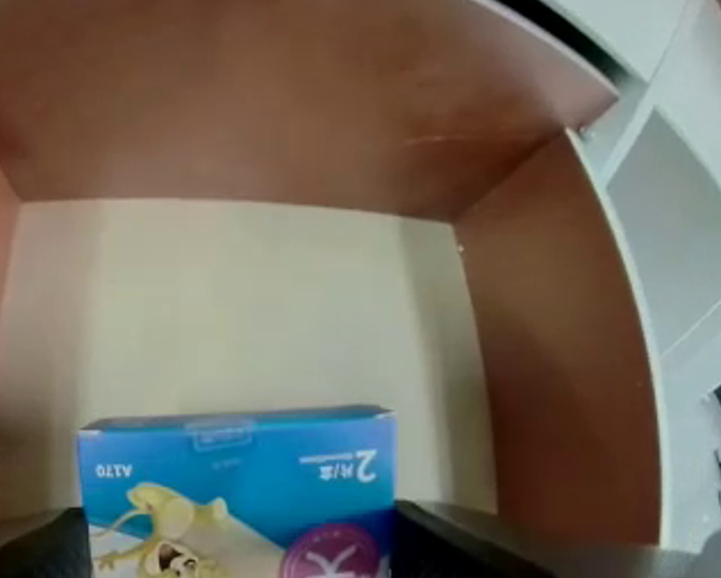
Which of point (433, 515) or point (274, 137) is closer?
point (433, 515)

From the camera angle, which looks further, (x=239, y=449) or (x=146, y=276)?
(x=146, y=276)

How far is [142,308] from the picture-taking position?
0.447 ft

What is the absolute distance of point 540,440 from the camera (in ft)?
0.570

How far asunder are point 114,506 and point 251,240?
0.141 meters

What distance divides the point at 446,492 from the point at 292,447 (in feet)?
0.485

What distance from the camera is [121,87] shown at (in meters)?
0.099

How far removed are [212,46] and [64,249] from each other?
116 mm

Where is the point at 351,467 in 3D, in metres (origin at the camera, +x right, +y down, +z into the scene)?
(0.000, 0.042, 0.077)

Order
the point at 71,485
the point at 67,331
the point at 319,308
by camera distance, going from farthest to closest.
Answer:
the point at 319,308, the point at 67,331, the point at 71,485

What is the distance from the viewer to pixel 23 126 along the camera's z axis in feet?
0.294

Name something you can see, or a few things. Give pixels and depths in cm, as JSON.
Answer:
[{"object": "box", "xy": [242, 531], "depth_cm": 6.4}]

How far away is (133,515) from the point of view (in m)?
0.055

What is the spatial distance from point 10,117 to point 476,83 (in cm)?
18.4

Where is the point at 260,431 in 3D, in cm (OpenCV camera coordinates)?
(-2.1, 3.1, 6.8)

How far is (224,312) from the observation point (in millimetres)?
154

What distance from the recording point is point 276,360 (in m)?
0.158

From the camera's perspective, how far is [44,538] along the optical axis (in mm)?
37
